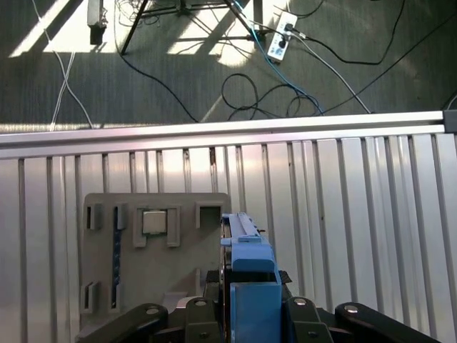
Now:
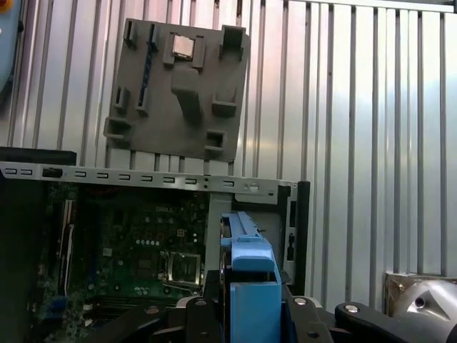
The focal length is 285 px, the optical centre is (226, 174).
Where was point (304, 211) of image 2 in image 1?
out of view
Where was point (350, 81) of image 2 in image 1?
[345, 226]
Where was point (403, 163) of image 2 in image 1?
[413, 309]
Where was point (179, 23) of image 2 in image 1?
[146, 191]
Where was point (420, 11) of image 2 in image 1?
[409, 135]
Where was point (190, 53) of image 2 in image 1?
[163, 228]
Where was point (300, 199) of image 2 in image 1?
out of view
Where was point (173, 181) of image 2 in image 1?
out of view
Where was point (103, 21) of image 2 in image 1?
[57, 197]
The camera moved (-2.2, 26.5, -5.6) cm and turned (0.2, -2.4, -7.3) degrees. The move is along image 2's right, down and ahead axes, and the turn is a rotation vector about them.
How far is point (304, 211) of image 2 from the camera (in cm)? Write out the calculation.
Match in image 1: out of view, so can't triangulate
Depth: about 28.8 cm
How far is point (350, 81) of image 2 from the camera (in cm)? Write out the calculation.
Match in image 1: (345, 226)
Lens distortion: small
With the camera's turn undone = (345, 226) rotated by (-0.2, 2.4, 7.3) degrees = (351, 244)
Disparity in y = 244 - 81 = 163 px
Pixels from centre = 244 - 174 = 70 px
Depth = (focal length * move down - pixels from centre * move ahead) / disparity = (285 * 26.5 - 70 * (-5.6)) / 163 = (7552.5 - (-392)) / 163 = 7944.5 / 163 = 48.7 cm
